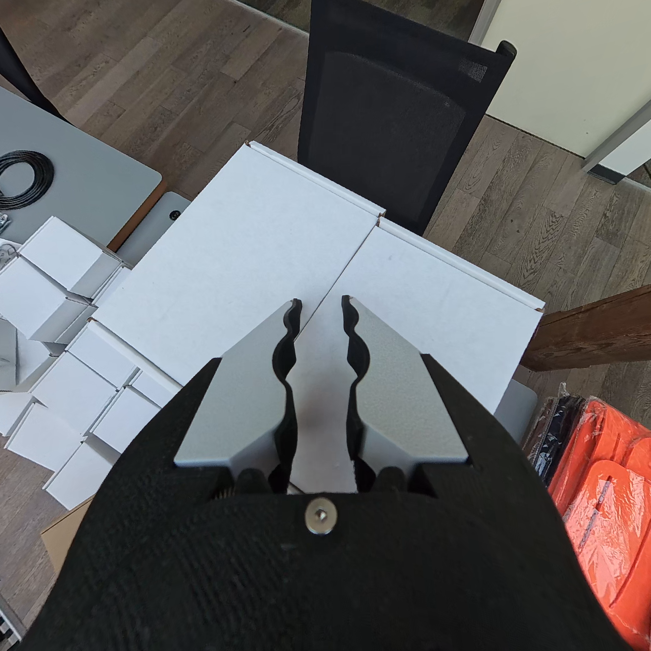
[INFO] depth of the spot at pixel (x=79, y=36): 1986mm
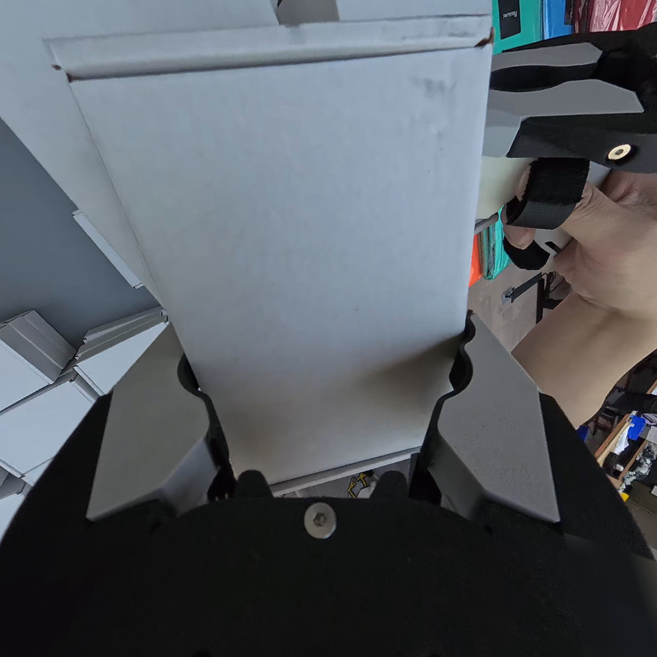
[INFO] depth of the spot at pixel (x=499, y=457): 64mm
